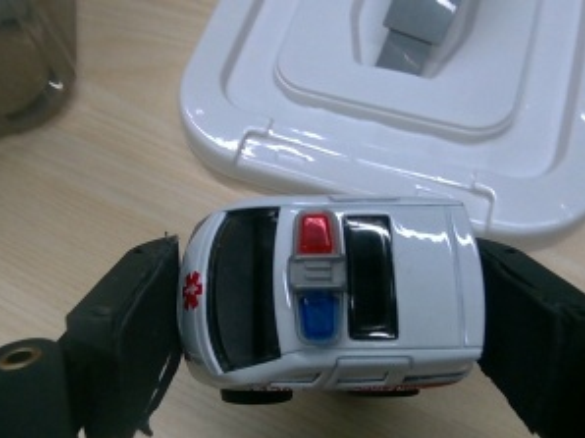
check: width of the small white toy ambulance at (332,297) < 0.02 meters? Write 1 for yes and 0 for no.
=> 0
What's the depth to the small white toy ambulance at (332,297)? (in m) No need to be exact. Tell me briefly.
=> 0.07 meters, roughly.
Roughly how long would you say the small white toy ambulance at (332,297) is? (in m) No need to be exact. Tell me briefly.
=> Estimated 0.06 meters.
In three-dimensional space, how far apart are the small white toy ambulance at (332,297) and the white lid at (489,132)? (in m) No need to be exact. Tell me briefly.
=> 0.12 meters or so.
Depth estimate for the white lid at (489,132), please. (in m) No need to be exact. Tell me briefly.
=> 0.16 meters, roughly.
